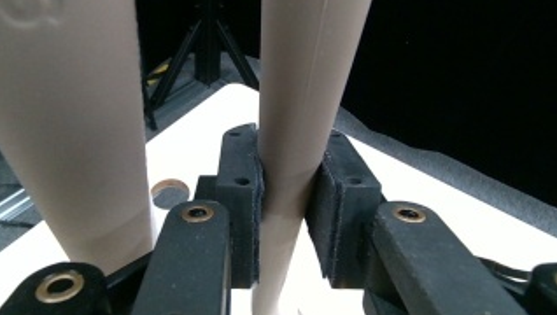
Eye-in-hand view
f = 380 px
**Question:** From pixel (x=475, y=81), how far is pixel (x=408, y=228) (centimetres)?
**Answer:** About 128.1 cm.

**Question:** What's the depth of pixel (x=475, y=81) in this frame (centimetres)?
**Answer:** About 119.2 cm.

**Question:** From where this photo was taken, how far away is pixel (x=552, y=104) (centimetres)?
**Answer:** About 112.1 cm.

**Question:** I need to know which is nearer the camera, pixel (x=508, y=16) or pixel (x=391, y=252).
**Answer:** Pixel (x=391, y=252).

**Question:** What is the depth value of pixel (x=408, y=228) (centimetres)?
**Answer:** About 7.3 cm.

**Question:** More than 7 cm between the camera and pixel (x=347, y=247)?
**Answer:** Yes.

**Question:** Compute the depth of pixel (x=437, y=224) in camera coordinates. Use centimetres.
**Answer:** About 7.4 cm.

